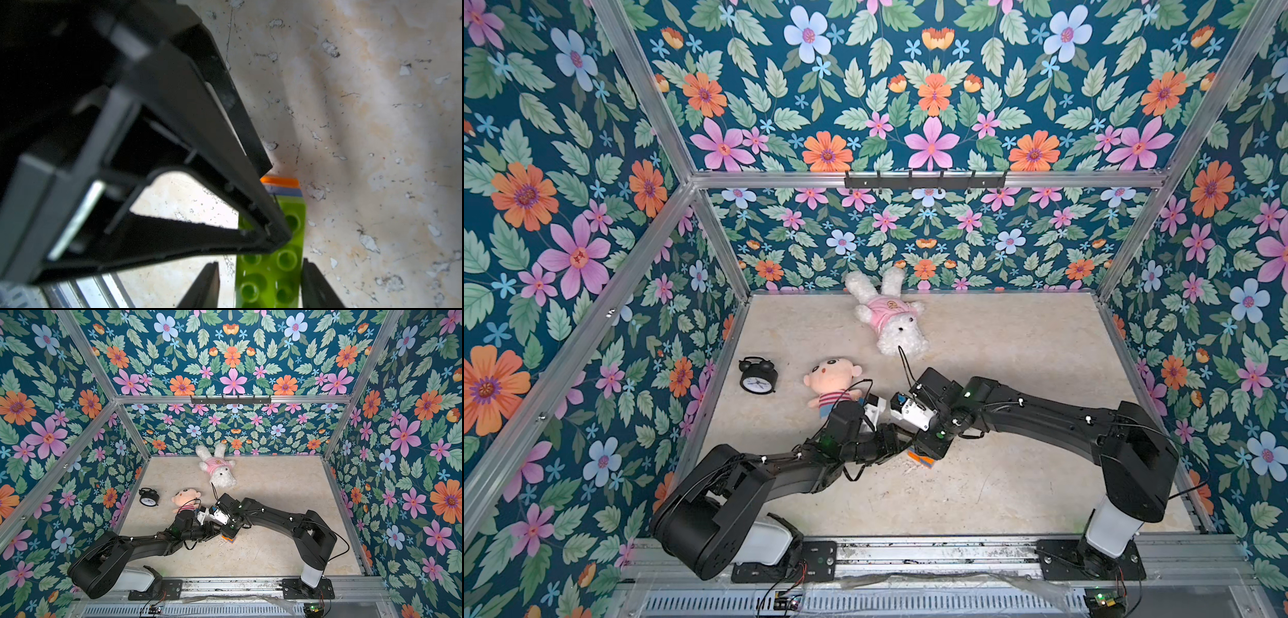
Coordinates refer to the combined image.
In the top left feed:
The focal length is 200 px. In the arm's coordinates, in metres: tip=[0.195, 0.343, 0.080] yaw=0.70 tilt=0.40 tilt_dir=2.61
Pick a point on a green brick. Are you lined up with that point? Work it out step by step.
Green brick: pixel (268, 289)
Where the gripper would land: (252, 275)
Offset right in the image ≈ 0.007 m
Offset up in the image ≈ -0.004 m
Image right, in the arm's axes = (cos(yaw), sin(yaw)) = (cos(0.70), sin(0.70)) = (0.765, 0.644)
Image up, in the arm's axes = (-sin(yaw), cos(yaw)) = (-0.644, 0.765)
Move = offset right × image right + offset up × image up = 0.007 × (0.765, 0.644) + (-0.004) × (-0.644, 0.765) = (0.008, 0.001) m
New position = tip + move = (0.195, 0.343) + (0.008, 0.001) = (0.203, 0.344) m
Length of the move = √(0.008² + 0.001²) = 0.008 m
Lined up (within 0.02 m)? 0.008 < 0.02, so yes
